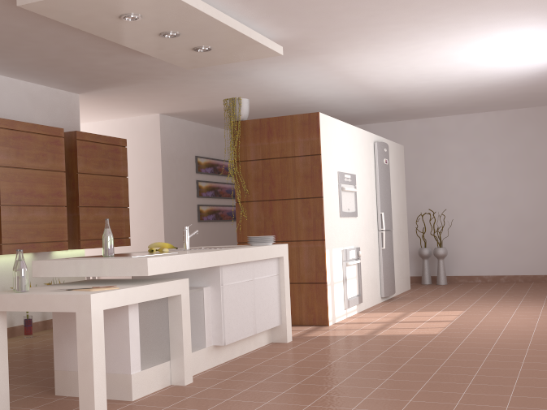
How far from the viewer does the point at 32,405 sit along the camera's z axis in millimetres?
3950

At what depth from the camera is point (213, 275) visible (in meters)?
4.92

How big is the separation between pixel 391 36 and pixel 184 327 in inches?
125

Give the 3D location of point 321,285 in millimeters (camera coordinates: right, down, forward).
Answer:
(444, 750, 6749)

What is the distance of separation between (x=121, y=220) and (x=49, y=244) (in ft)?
4.02

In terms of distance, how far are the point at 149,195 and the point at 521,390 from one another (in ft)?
20.9

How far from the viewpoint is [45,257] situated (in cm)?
719

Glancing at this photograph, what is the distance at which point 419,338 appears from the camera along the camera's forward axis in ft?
19.2

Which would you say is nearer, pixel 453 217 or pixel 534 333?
pixel 534 333

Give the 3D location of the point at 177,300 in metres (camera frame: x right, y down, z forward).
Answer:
(-0.59, 0.59, 4.37)

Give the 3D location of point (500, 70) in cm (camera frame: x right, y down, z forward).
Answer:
(239, -142, 778)

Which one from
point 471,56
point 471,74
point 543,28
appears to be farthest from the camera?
point 471,74

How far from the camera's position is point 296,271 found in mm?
6843

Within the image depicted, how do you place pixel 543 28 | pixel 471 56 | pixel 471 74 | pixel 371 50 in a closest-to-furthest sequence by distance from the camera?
1. pixel 543 28
2. pixel 371 50
3. pixel 471 56
4. pixel 471 74

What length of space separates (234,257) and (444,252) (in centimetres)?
623

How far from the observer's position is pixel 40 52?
19.6 ft

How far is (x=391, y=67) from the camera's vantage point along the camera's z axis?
7.36m

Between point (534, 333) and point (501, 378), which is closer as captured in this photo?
point (501, 378)

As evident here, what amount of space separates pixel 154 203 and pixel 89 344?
19.7 ft

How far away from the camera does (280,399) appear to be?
392 cm

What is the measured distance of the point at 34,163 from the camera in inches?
259

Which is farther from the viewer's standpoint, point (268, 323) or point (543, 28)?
point (543, 28)

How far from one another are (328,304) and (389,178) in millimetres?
2776
